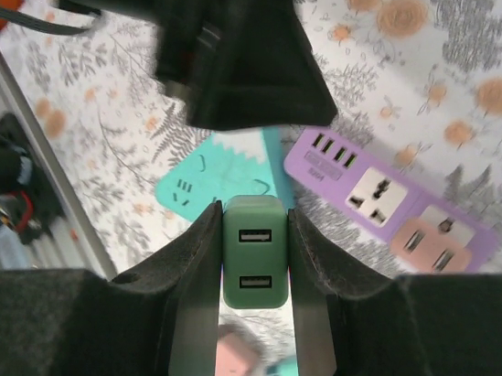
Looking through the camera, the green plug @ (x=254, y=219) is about 5.3 in away.
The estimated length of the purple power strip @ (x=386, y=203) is 6.2 in.
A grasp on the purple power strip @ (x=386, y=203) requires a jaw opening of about 1.8 in.
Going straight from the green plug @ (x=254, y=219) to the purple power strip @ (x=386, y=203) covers 6.3 in.
